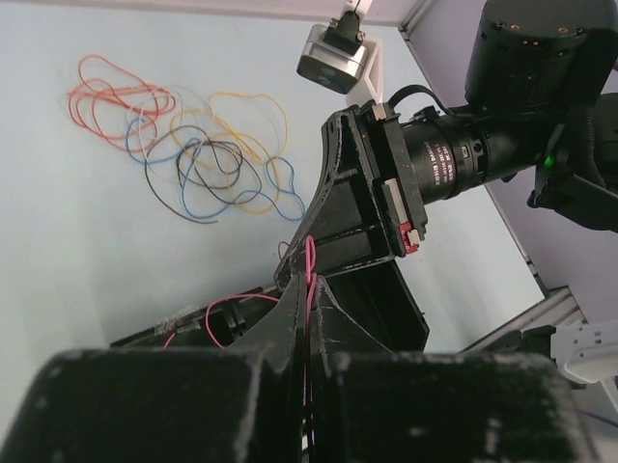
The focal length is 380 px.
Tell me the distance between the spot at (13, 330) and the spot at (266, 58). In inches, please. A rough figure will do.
22
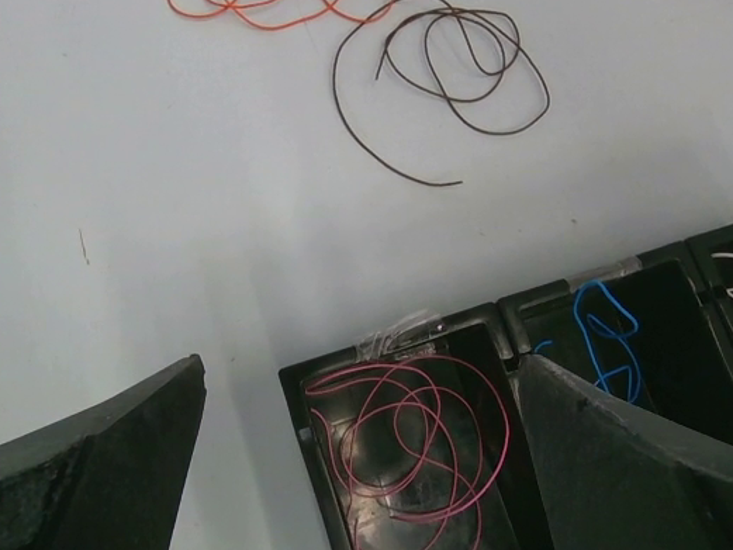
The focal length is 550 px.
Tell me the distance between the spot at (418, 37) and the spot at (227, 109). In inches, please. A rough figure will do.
6
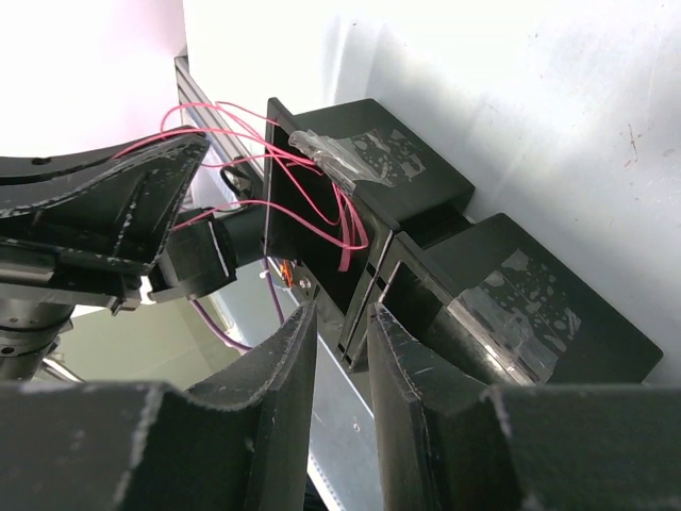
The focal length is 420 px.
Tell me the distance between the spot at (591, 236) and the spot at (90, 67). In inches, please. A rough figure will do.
25
